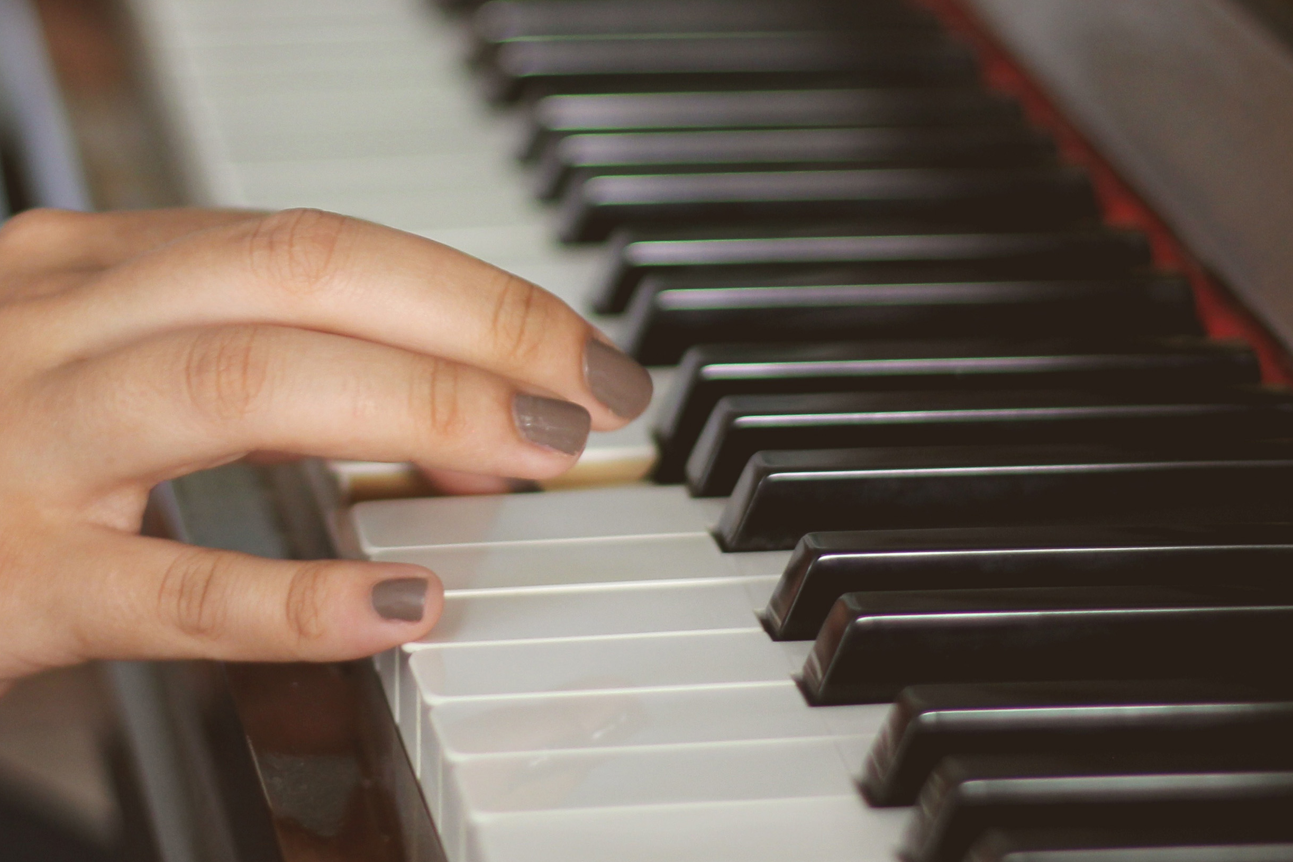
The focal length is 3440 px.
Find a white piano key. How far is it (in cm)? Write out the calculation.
Location: (643, 719)
Endpoints: (426, 719), (886, 708)
Span in pixels = √((886 − 426)² + (719 − 708)²) = 460 px
Actual span ≈ 5.4 cm
Depth = focal length × actual span / span in pixels = 3440 × 5.4 / 460 = 40.4 cm
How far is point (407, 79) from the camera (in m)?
0.582
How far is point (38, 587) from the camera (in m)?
0.412
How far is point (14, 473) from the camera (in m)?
0.411
